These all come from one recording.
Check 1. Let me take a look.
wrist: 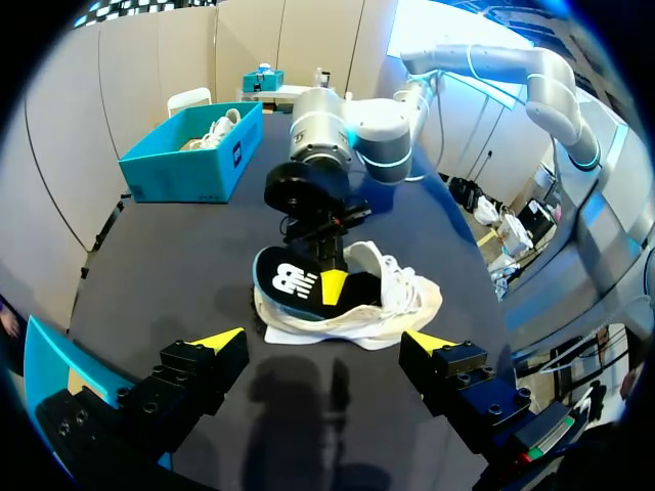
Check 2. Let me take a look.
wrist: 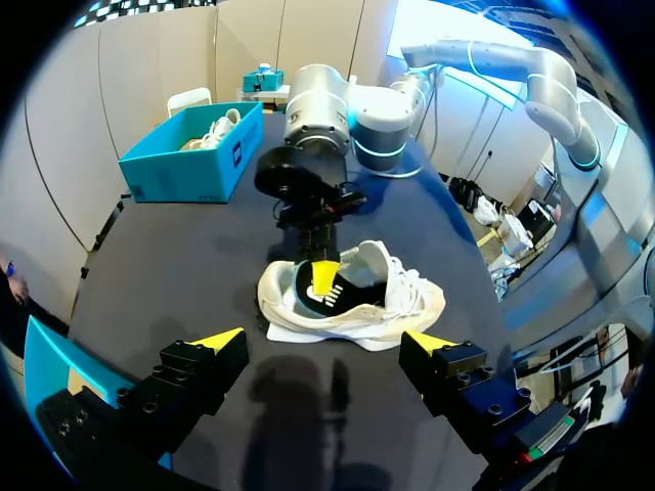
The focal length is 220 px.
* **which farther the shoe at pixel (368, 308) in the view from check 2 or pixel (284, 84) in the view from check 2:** pixel (284, 84) in the view from check 2
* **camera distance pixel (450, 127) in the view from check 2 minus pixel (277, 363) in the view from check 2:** 56.6 inches
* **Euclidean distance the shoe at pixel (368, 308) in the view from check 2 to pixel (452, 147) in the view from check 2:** 96.1 inches
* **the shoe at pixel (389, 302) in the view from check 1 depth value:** 9.7 inches
